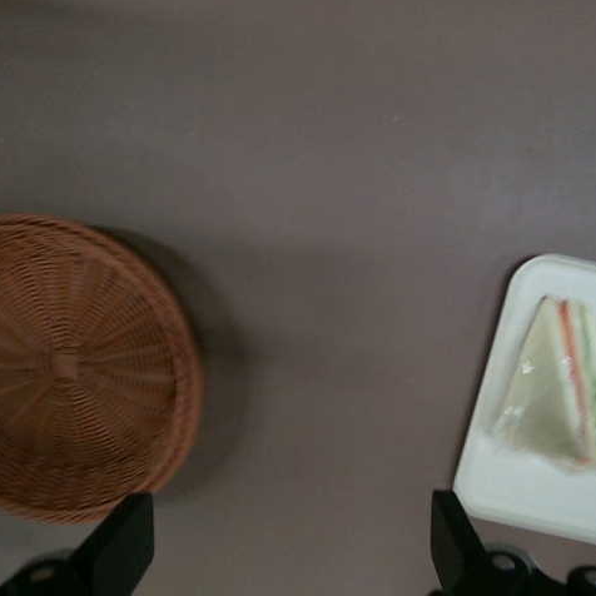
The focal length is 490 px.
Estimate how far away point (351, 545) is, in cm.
50.6
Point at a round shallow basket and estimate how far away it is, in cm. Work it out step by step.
Position in the image: (77, 364)
Edge pixels: (78, 224), (78, 520)
Apparent span = 520 - 224 = 296 px
Actual span ~ 27.8 cm
Distance from the camera = focal length * actual span / apparent span = 490 * 27.8 / 296 = 46.0 cm
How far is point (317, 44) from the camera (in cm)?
42.0
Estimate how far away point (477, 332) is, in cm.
45.6
